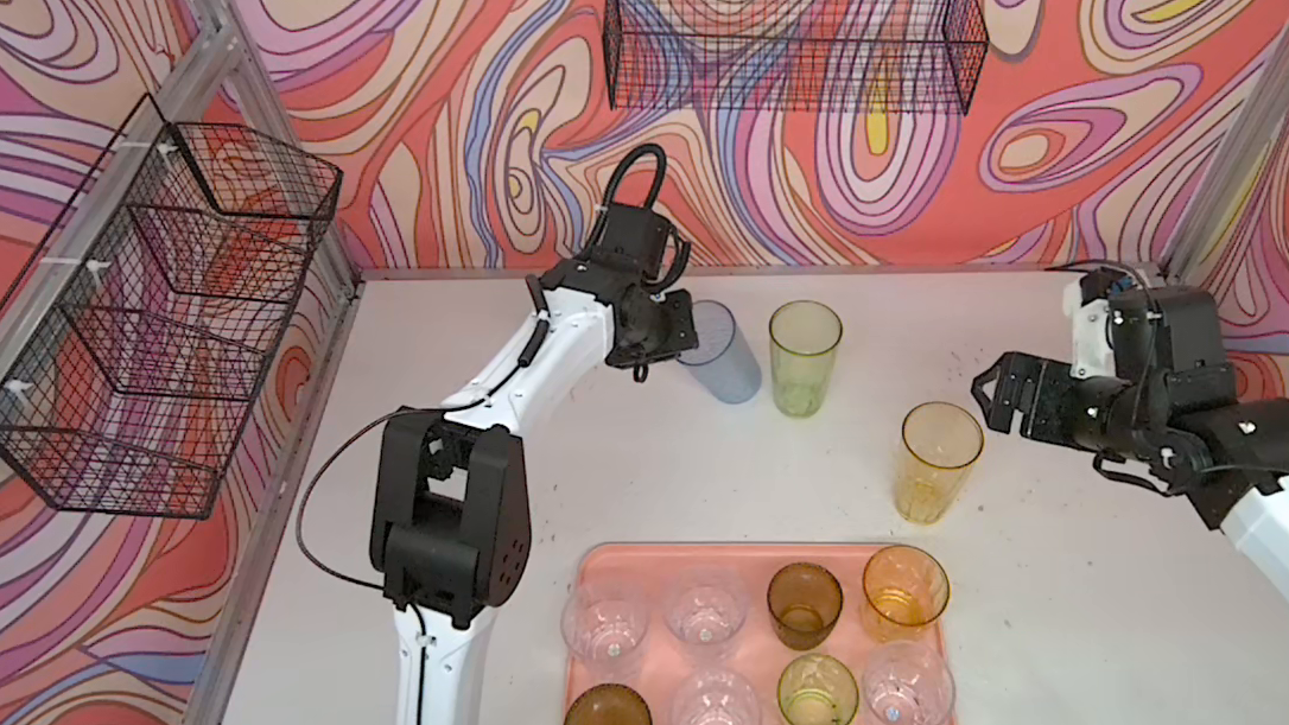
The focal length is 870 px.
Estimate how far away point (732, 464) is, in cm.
108.6
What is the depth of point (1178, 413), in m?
0.572
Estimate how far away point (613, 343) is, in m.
0.736
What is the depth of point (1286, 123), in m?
1.038
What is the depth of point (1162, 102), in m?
1.070
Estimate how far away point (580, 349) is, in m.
0.686
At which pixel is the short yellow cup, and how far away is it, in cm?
(905, 590), 91.7 cm
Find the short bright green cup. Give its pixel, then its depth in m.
(817, 684), 0.846 m
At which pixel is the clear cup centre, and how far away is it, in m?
(909, 694), 0.853 m
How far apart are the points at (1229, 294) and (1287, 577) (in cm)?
77.9
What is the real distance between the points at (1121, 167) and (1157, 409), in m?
0.686
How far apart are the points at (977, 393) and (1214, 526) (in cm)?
25.3
